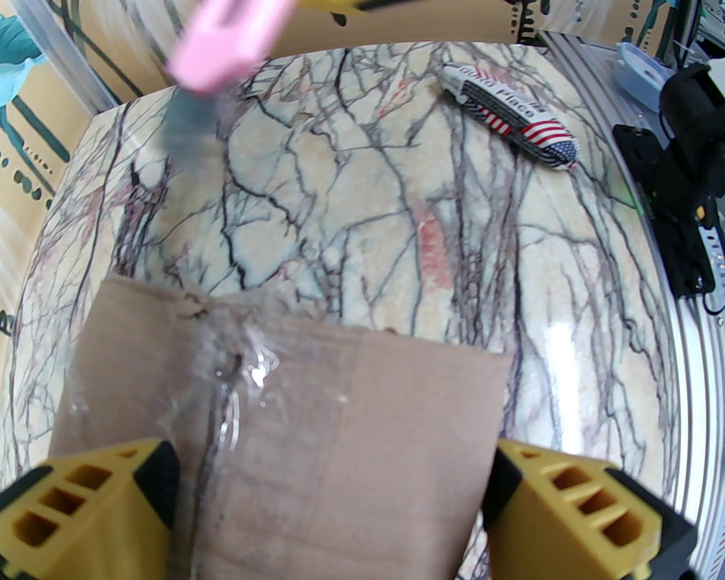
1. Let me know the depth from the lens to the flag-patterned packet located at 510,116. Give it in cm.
Approx. 28.4 centimetres
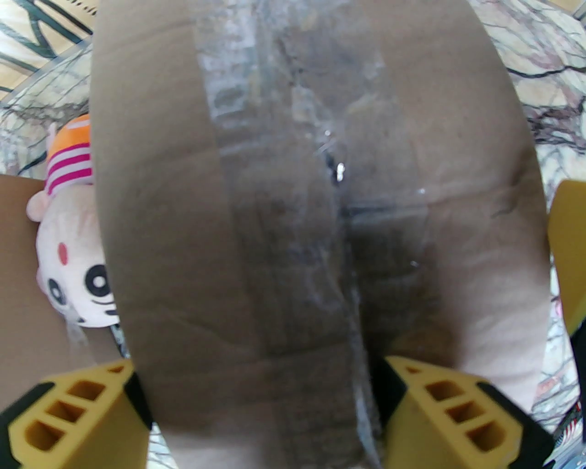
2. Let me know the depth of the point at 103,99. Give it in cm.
Approx. 7.0 centimetres
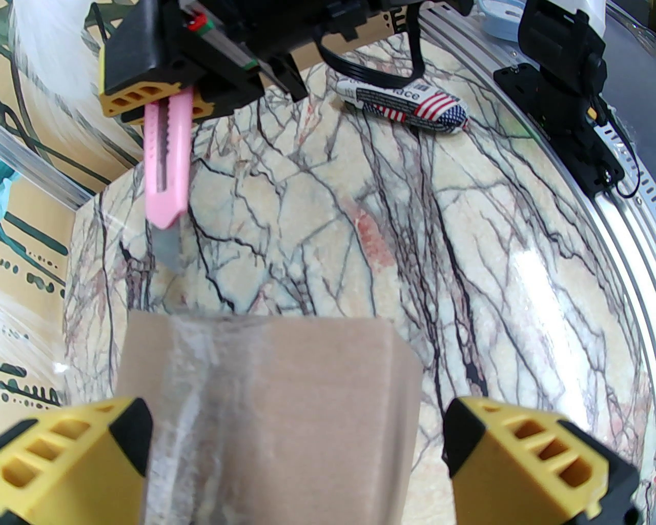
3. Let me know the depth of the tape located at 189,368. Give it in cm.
Approx. 12.8 centimetres
